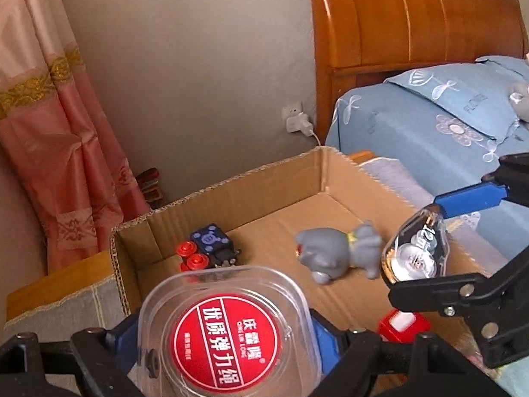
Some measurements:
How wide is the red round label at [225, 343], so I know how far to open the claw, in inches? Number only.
1.5
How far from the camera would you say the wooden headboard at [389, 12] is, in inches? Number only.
29.6
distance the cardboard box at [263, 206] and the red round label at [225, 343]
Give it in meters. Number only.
0.254
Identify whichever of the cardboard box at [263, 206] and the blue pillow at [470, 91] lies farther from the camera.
blue pillow
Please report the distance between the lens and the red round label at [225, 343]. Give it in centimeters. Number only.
10.9
